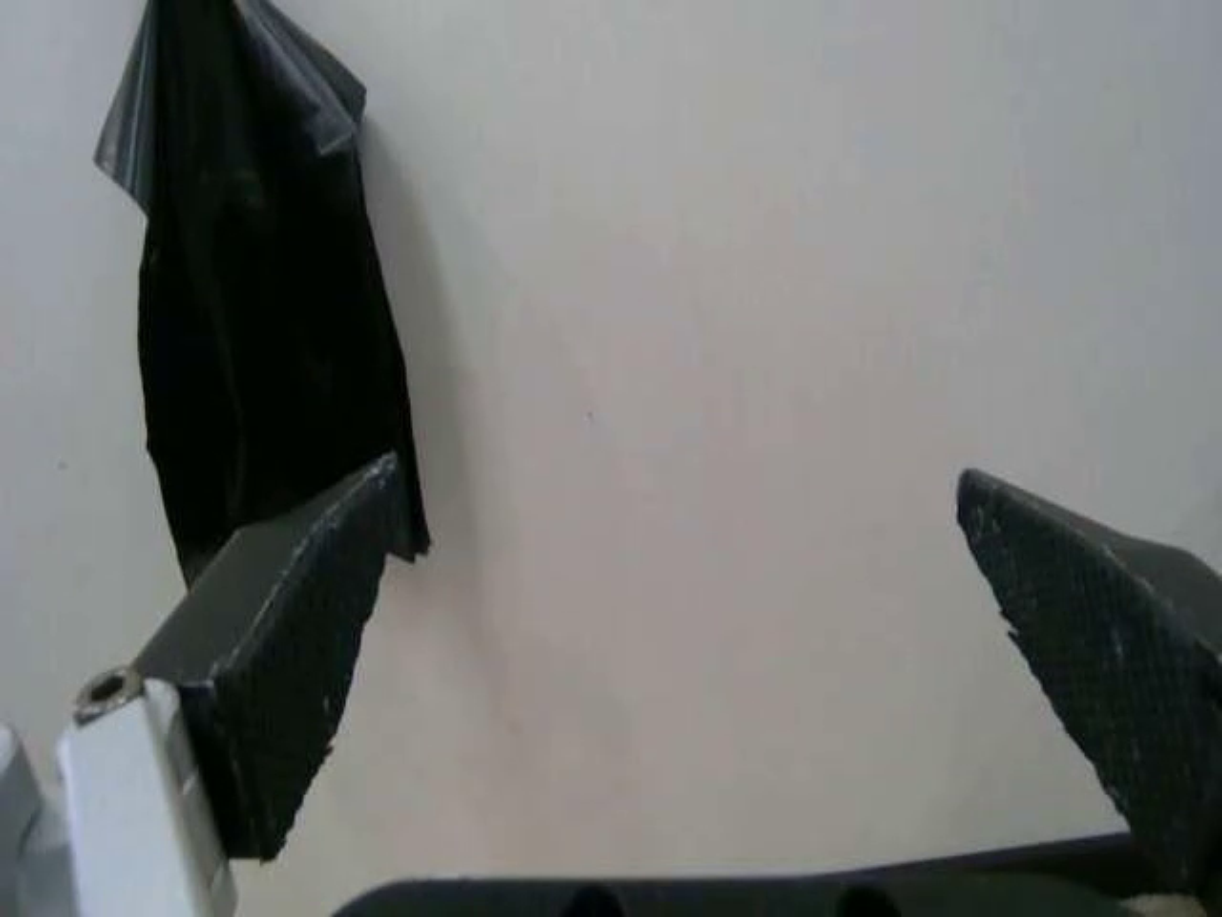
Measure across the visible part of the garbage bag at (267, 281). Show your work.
True size ≈ 17.1 cm
Opposite edges: (139, 300), (379, 265)
Apparent size = √((379 - 139)² + (300 - 265)²) = 243 px
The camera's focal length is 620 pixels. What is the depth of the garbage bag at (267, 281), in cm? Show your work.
Distance = focal length × true size / apparent size = 620 × 17.1 / 243 = 43.6 cm
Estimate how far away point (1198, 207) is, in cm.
43.7
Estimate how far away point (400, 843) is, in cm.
63.1
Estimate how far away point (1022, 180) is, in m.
0.444
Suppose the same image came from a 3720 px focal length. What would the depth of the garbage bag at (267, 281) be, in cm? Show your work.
Distance = focal length × true size / apparent size = 3720 × 17.1 / 243 = 261.8 cm
